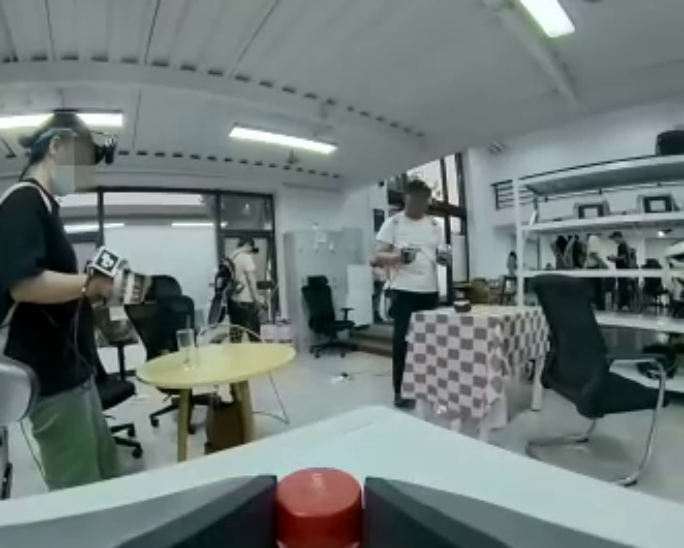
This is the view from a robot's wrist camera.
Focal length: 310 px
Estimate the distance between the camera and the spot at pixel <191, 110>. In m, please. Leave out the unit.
3.01
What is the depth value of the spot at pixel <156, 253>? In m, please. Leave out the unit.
4.31
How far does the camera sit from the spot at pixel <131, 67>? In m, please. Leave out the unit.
2.08
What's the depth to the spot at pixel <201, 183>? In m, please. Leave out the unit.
4.58
